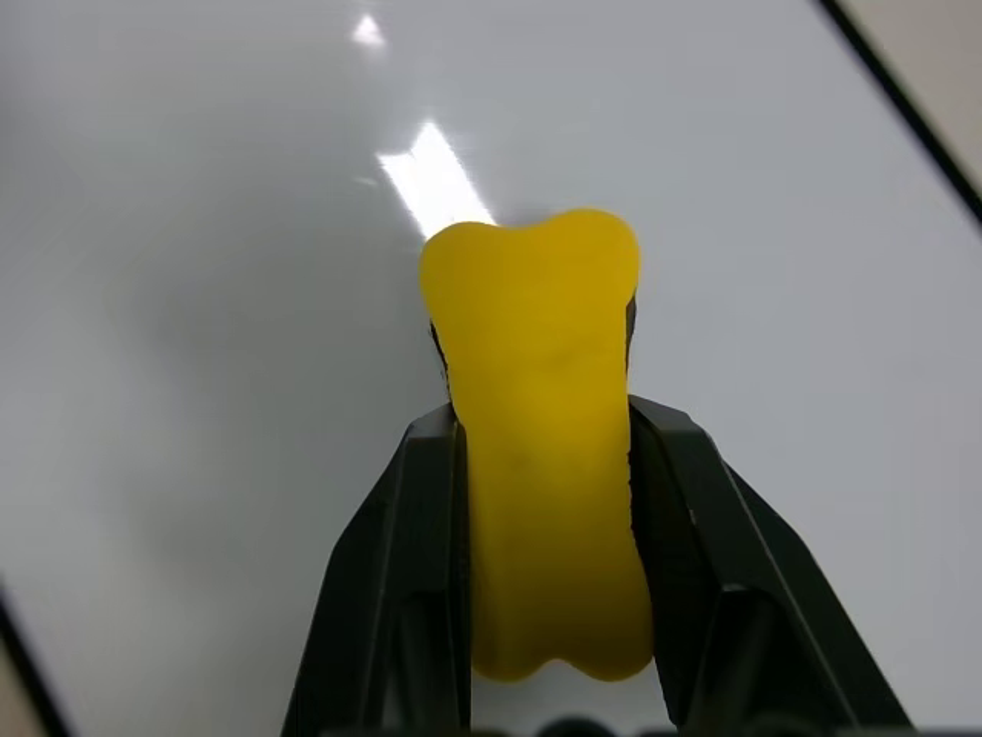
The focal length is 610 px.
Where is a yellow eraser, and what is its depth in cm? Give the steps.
Pixel: (527, 303)
Opposite edges: (527, 228), (544, 662)
Span in pixels = sqrt((544 - 527)^2 + (662 - 228)^2) = 434 px
Physical span ≈ 6.3 cm
Distance = focal length * physical span / span in pixels = 610 * 6.3 / 434 = 8.9 cm
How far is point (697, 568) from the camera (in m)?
0.065
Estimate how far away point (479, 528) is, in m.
0.081
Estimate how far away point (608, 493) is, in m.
0.081
